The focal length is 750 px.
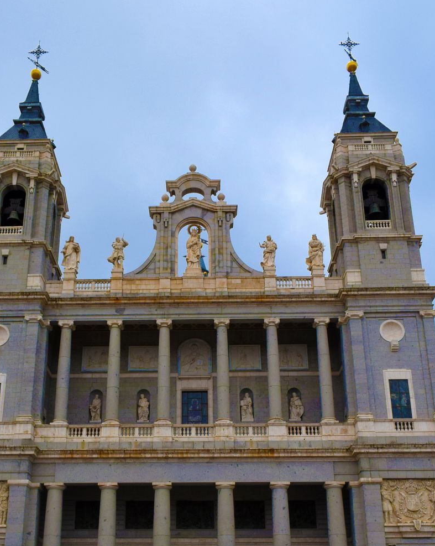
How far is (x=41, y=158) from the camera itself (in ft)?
122

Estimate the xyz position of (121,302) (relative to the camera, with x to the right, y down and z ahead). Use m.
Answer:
(-4.35, 1.36, 33.93)

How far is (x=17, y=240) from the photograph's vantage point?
114 feet

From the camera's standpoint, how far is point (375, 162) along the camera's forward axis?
36.4 m

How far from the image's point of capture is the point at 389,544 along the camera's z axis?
2896 centimetres

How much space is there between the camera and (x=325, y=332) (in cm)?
3356

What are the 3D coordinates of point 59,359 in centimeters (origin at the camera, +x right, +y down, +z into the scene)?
(-701, 384, 3303)

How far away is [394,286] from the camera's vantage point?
3351 centimetres

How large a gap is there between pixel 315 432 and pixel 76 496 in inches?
433

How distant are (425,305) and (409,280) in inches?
55.0

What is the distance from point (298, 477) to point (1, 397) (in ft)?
42.5

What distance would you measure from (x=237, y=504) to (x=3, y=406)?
1115 cm

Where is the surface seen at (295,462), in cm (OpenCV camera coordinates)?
(325, 785, 3086)

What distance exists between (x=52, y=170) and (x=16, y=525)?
671 inches

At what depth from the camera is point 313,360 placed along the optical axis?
3564 cm

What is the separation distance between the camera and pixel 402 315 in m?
33.2

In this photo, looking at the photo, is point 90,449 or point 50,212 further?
point 50,212

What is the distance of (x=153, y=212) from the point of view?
3651cm

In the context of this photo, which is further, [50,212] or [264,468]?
[50,212]

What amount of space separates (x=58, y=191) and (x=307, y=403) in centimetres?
1628
